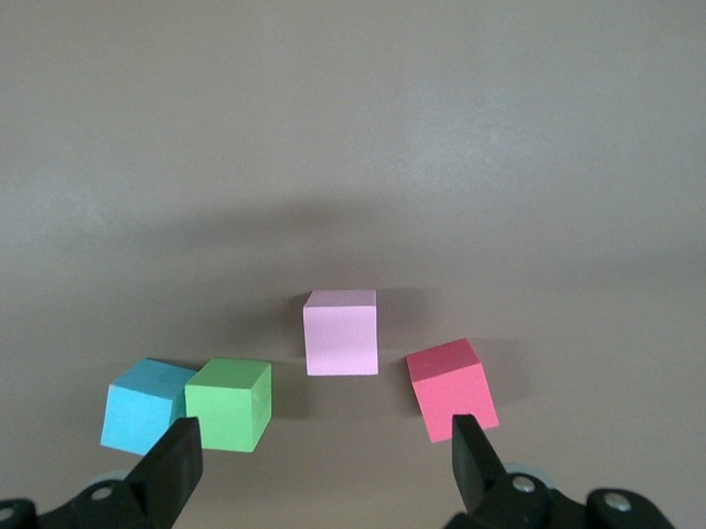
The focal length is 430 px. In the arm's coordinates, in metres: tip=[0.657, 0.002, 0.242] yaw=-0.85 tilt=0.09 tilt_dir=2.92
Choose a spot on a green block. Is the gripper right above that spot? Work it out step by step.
Green block: pixel (228, 393)
Where the gripper would land: (358, 295)
Gap right in the image ≈ -0.112 m
Gap up in the image ≈ -0.082 m
Image right, in the arm's axes = (cos(yaw), sin(yaw)) = (cos(-0.85), sin(-0.85)) = (0.660, -0.751)
Image up, in the arm's axes = (-sin(yaw), cos(yaw)) = (0.751, 0.660)
Move = gap right * image right + gap up * image up = -0.112 * (0.660, -0.751) + (-0.082) * (0.751, 0.660) = (-0.136, 0.030) m
Target = tip + move = (0.657, 0.002) + (-0.136, 0.030) = (0.521, 0.032) m
Length of the move = sqrt((-0.136)^2 + 0.030^2) = 0.139 m
Lined up (within 0.02 m)? 0.139 >= 0.02, so no
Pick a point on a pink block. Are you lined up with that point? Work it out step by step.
Pink block: pixel (447, 374)
Where the gripper would land: (358, 295)
Gap right in the image ≈ 0.074 m
Gap up in the image ≈ -0.063 m
Image right, in the arm's axes = (cos(yaw), sin(yaw)) = (cos(-0.85), sin(-0.85)) = (0.660, -0.751)
Image up, in the arm's axes = (-sin(yaw), cos(yaw)) = (0.751, 0.660)
Move = gap right * image right + gap up * image up = 0.074 * (0.660, -0.751) + (-0.063) * (0.751, 0.660) = (0.002, -0.097) m
Target = tip + move = (0.657, 0.002) + (0.002, -0.097) = (0.659, -0.095) m
Length of the move = sqrt(0.002^2 + (-0.097)^2) = 0.097 m
Lined up (within 0.02 m)? 0.097 >= 0.02, so no
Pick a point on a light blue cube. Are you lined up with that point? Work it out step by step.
Light blue cube: pixel (146, 397)
Where the gripper would land: (358, 295)
Gap right in the image ≈ -0.186 m
Gap up in the image ≈ -0.086 m
Image right, in the arm's axes = (cos(yaw), sin(yaw)) = (cos(-0.85), sin(-0.85)) = (0.660, -0.751)
Image up, in the arm's axes = (-sin(yaw), cos(yaw)) = (0.751, 0.660)
Move = gap right * image right + gap up * image up = -0.186 * (0.660, -0.751) + (-0.086) * (0.751, 0.660) = (-0.187, 0.083) m
Target = tip + move = (0.657, 0.002) + (-0.187, 0.083) = (0.470, 0.085) m
Length of the move = sqrt((-0.187)^2 + 0.083^2) = 0.205 m
Lined up (within 0.02 m)? 0.205 >= 0.02, so no
